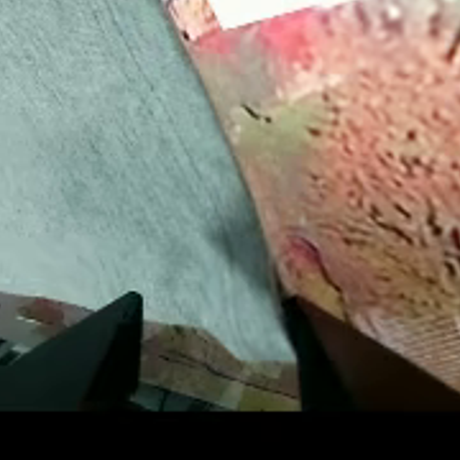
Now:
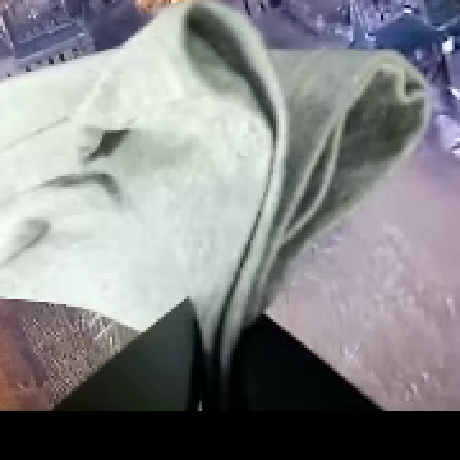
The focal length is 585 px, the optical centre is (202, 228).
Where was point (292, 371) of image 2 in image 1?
on the gripper
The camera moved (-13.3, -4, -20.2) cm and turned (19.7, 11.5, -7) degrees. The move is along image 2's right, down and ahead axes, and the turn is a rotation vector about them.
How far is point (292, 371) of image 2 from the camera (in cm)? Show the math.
Match in image 1: it moves with the camera, so can't triangulate
Estimated depth ≈ 11.4 cm
